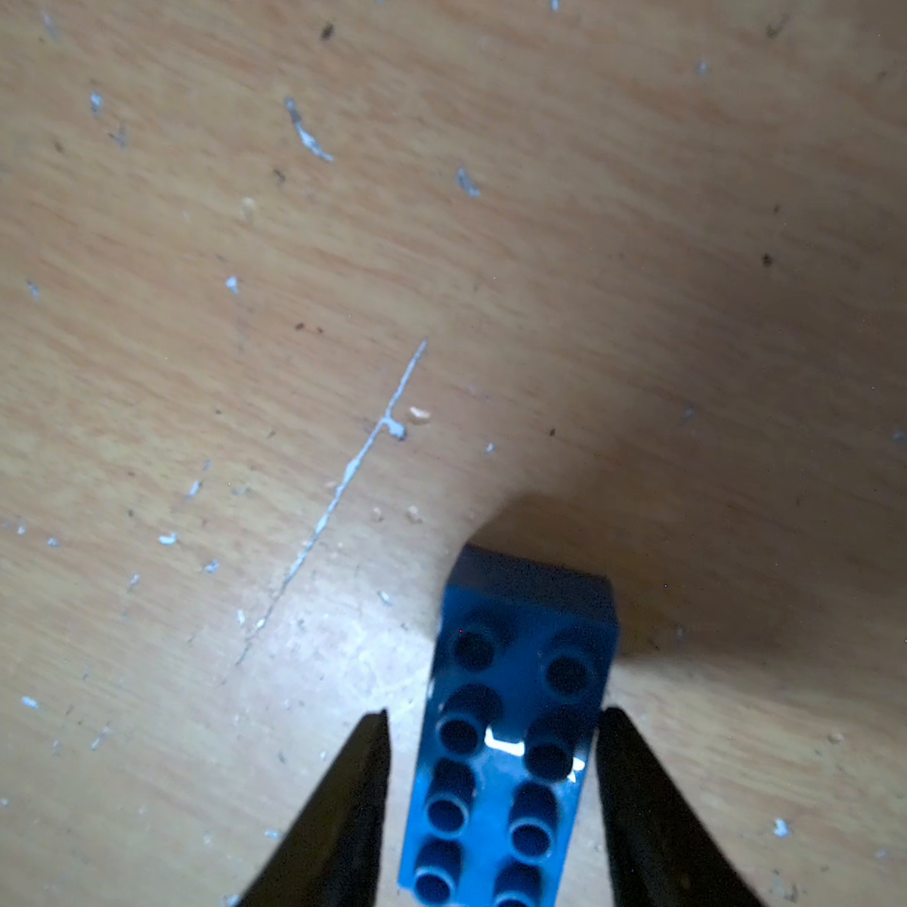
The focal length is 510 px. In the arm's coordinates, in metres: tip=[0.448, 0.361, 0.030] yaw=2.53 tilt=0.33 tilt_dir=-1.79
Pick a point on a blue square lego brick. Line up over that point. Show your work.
Blue square lego brick: at (527, 618)
Where the gripper would land: (482, 739)
Offset right in the image ≈ 0.008 m
Offset up in the image ≈ 0.025 m
Image right, in the arm's axes = (cos(yaw), sin(yaw)) = (cos(2.53), sin(2.53)) = (-0.819, 0.574)
Image up, in the arm's axes = (-sin(yaw), cos(yaw)) = (-0.574, -0.819)
Move = offset right × image right + offset up × image up = 0.008 × (-0.819, 0.574) + 0.025 × (-0.574, -0.819) = (-0.021, -0.016) m
Goal = tip + move = (0.448, 0.361) + (-0.021, -0.016) = (0.427, 0.345) m
Distance to move = √((-0.021)² + (-0.016)²) = 0.026 m
Lined up before the move (within 0.02 m)? 0.026 ≥ 0.02, so no
